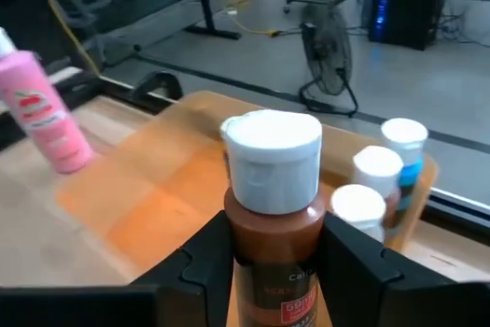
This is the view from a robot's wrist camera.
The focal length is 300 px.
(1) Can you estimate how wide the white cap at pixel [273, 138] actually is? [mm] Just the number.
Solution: 26
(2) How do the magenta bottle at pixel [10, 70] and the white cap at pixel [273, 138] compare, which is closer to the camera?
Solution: white cap
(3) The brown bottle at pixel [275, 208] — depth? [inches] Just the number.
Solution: 3
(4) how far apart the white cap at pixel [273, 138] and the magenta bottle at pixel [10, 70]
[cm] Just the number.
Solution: 33
